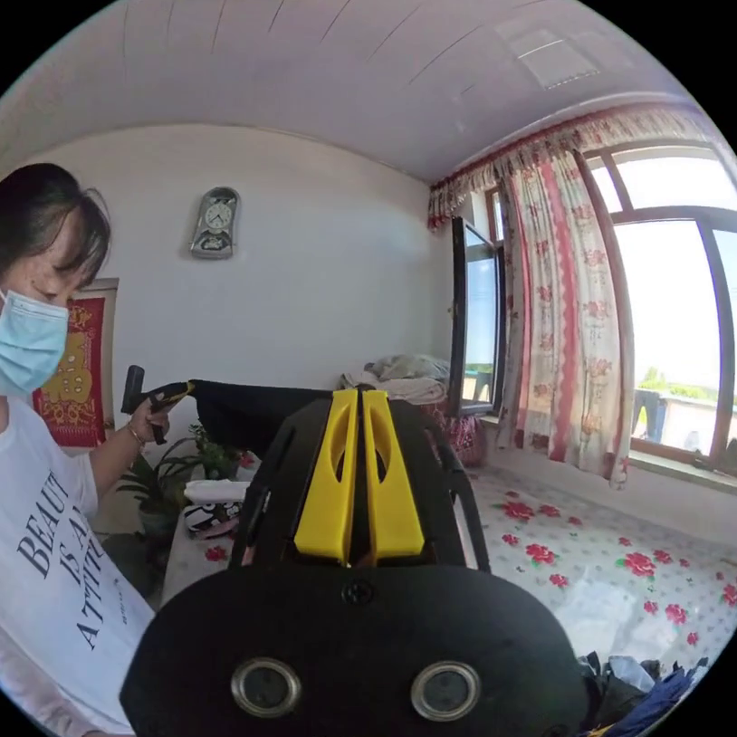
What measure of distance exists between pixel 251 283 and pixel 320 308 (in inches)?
22.37

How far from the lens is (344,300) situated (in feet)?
6.822

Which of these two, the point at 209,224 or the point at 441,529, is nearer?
the point at 441,529

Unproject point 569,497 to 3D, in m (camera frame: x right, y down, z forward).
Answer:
(1.398, 0.821, 1.302)

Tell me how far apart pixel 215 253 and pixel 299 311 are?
0.769m

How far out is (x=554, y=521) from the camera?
109.1 centimetres

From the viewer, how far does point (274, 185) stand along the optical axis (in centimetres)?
175.6

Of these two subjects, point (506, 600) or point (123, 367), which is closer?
point (506, 600)

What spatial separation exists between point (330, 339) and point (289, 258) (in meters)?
0.725

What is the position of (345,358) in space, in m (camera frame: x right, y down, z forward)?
(-0.188, -0.087, 2.091)

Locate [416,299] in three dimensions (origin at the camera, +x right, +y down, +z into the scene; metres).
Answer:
(0.472, -0.675, 2.444)

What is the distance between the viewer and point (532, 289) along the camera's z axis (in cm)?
175.4

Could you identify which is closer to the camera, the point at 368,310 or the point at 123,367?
the point at 123,367

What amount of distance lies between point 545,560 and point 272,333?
7.074ft

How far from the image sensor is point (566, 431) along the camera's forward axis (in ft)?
4.611

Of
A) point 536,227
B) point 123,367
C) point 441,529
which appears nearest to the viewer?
point 441,529

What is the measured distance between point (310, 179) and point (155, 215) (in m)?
1.297

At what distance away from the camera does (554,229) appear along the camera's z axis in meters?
1.528

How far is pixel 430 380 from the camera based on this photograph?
188.2 centimetres

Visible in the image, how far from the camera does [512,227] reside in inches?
72.84

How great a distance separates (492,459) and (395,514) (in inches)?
87.52

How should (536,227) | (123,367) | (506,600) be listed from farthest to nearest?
(536,227), (123,367), (506,600)

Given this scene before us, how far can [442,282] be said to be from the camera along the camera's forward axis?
8.550 ft
